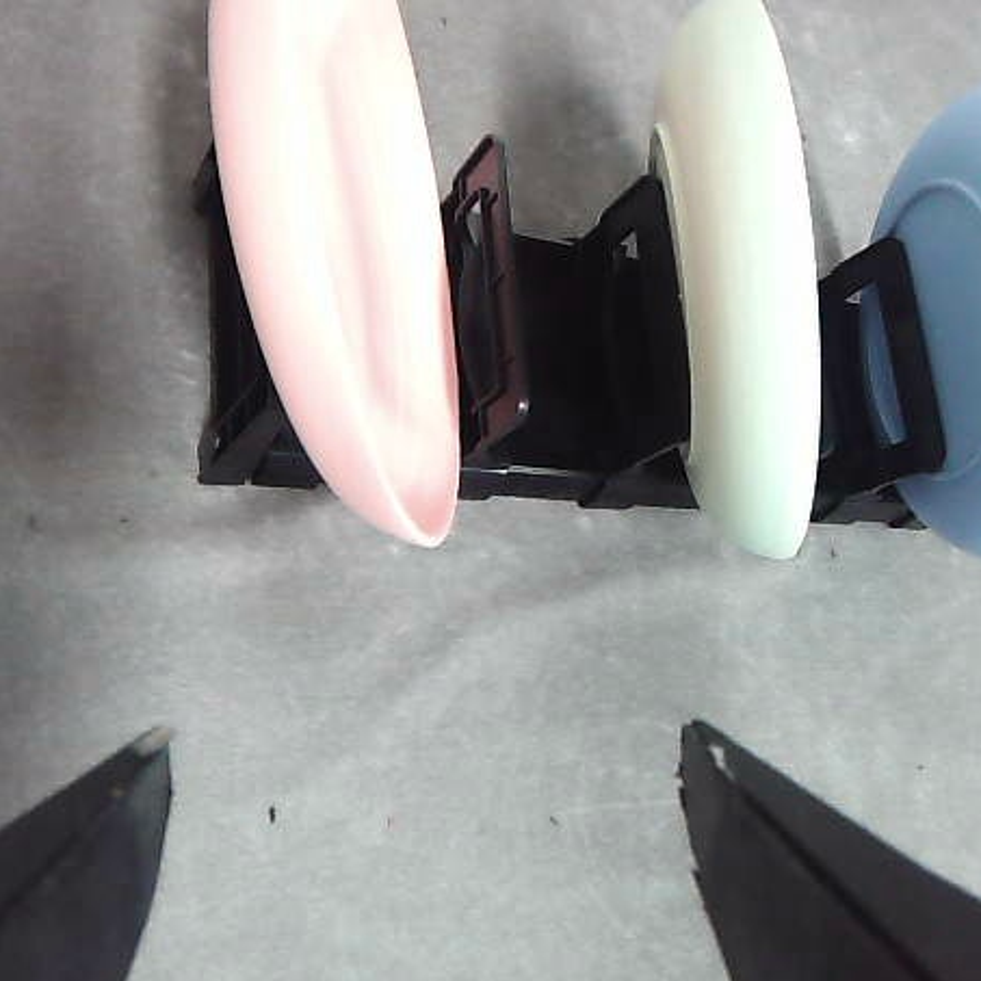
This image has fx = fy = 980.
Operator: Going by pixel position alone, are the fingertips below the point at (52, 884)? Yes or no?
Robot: No
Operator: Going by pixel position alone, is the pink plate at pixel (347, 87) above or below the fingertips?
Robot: Above
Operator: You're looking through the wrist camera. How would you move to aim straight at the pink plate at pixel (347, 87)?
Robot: 2.8 centimetres left, 9.2 centimetres up
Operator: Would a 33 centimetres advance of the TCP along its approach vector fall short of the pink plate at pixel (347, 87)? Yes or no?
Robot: No
